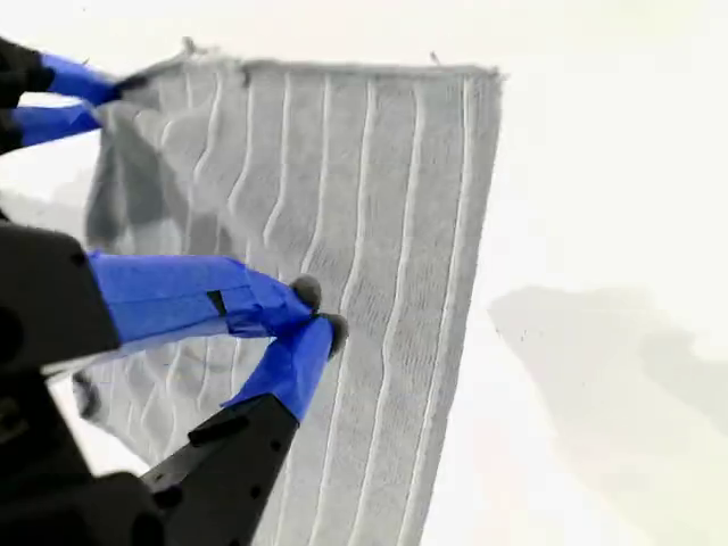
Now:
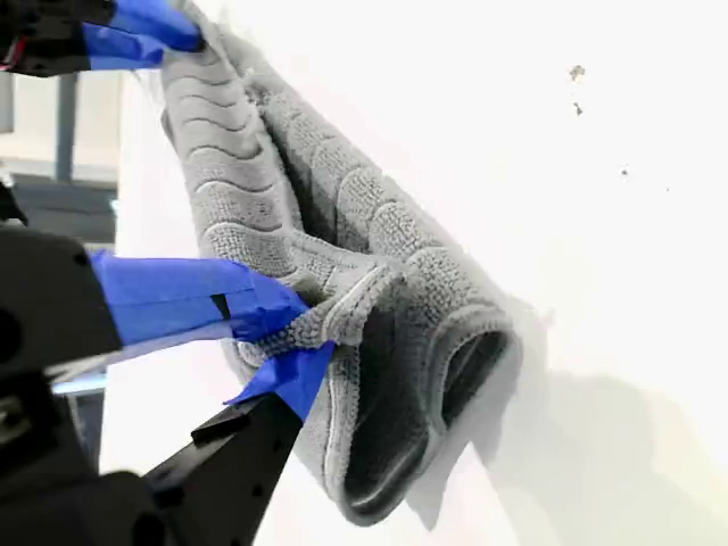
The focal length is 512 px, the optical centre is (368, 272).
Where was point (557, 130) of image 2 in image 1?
[479, 315]
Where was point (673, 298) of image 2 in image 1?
[578, 406]
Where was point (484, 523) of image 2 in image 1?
out of view
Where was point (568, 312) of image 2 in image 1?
[520, 424]
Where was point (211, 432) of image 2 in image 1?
on the gripper
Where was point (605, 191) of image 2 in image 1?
[520, 349]
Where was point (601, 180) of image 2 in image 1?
[515, 343]
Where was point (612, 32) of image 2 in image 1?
[496, 260]
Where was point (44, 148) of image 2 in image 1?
out of view
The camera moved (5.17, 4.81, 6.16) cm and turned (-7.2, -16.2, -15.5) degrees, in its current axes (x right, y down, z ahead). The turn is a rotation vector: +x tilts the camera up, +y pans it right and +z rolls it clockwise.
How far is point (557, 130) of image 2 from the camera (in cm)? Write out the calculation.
Same point in image 1: (479, 315)
Lens distortion: small
Corrected for the turn = (479, 315) rotated by (7.2, 16.2, 15.5) degrees = (633, 304)
Disparity in y = 304 − 130 = 174 px
Pixels from centre = 304 − 272 = 32 px
Depth = (focal length × move down − pixels from centre × move ahead) ÷ disparity = (512 × 4.81 − 32 × 6.16) ÷ 174 = (2462.72 − 197.12) ÷ 174 = 2265.6 ÷ 174 = 13.0 cm
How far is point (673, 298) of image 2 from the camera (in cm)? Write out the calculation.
Same point in image 1: (578, 406)
Lens distortion: small
Corrected for the turn = (578, 406) rotated by (7.2, 16.2, 15.5) degrees = (717, 434)
Disparity in y = 434 − 298 = 136 px
Pixels from centre = 434 − 272 = 162 px
Depth = (focal length × move down − pixels from centre × move ahead) ÷ disparity = (512 × 4.81 − 162 × 6.16) ÷ 136 = (2462.72 − 997.92) ÷ 136 = 1464.8 ÷ 136 = 10.8 cm
